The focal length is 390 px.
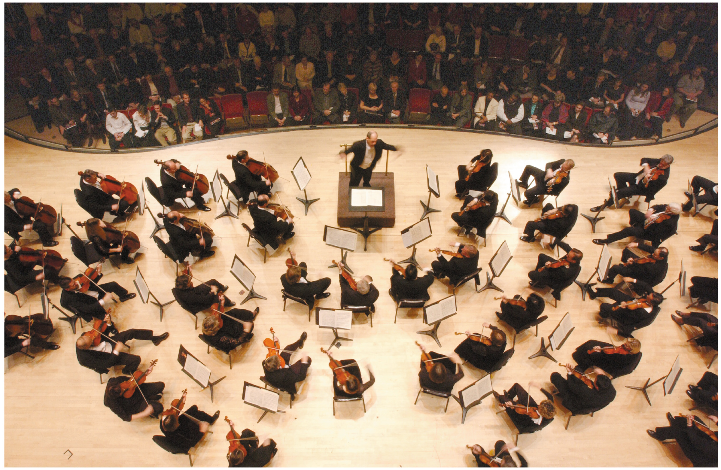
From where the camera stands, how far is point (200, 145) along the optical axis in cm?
793

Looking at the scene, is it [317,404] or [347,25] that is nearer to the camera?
[317,404]

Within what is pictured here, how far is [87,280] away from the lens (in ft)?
16.4

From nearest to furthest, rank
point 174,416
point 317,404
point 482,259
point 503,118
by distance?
1. point 174,416
2. point 317,404
3. point 482,259
4. point 503,118

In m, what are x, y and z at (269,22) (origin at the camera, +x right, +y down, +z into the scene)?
(-2.27, -5.30, 9.70)

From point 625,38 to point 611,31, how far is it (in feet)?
1.44

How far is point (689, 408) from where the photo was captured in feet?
15.8

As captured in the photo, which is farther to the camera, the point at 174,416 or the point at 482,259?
the point at 482,259

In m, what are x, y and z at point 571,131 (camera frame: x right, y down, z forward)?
(4.50, -2.20, 8.28)

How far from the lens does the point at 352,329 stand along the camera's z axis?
545 cm

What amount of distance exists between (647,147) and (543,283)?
4791 millimetres

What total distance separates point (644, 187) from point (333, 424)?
6.27 m

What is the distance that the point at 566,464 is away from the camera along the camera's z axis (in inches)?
174

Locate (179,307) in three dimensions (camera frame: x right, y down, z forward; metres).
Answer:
(-2.66, 1.06, 5.70)

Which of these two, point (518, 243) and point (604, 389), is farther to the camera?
point (518, 243)

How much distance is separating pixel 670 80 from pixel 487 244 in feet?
23.2

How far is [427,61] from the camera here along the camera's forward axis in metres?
9.27

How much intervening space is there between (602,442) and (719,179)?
17.7 feet

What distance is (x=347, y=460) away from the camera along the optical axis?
4.43m

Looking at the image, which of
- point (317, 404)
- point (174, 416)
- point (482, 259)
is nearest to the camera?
point (174, 416)

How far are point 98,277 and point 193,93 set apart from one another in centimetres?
544

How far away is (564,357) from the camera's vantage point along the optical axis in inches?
205

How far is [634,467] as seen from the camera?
14.4ft
